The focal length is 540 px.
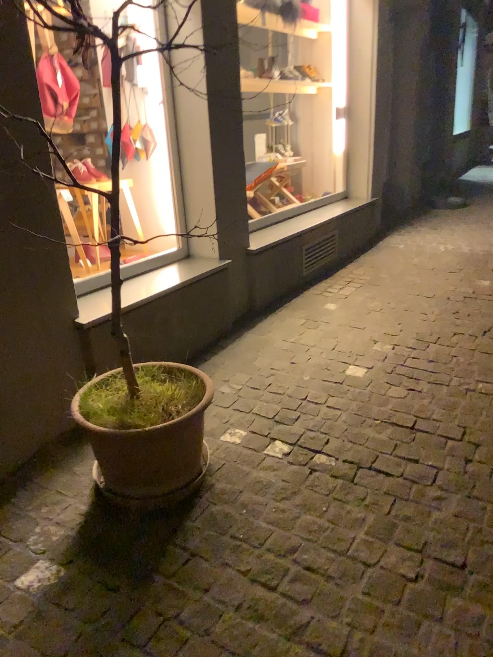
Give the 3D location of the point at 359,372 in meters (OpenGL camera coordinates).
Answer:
(0.57, -0.26, -2.73)

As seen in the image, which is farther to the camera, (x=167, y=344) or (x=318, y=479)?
(x=167, y=344)

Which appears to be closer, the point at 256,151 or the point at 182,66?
the point at 182,66

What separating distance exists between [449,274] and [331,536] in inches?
113

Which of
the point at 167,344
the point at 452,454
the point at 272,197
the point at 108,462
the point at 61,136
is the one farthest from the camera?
the point at 272,197

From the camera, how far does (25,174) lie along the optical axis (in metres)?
1.78

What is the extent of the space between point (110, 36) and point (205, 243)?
183 centimetres

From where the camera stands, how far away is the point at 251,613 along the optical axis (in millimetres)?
1484

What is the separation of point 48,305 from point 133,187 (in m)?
1.39

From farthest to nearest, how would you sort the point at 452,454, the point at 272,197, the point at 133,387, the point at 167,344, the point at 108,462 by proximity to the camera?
the point at 272,197 → the point at 167,344 → the point at 452,454 → the point at 133,387 → the point at 108,462

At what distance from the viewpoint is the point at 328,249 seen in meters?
4.38

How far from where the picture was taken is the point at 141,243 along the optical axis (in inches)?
136

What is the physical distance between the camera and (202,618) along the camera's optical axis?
4.82 feet

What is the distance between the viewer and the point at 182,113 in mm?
2986

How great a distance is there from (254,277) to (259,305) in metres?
0.20

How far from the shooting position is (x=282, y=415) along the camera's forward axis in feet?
7.86

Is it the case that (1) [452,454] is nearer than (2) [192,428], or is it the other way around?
(2) [192,428]

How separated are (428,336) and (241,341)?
1069mm

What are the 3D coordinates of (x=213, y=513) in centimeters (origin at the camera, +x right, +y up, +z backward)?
(-11, -65, -184)

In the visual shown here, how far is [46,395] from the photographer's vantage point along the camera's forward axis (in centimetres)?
221

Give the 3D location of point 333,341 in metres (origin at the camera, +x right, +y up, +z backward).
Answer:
(0.50, -0.11, -3.07)

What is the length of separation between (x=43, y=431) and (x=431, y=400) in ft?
5.55

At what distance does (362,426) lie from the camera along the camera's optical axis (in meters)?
2.30
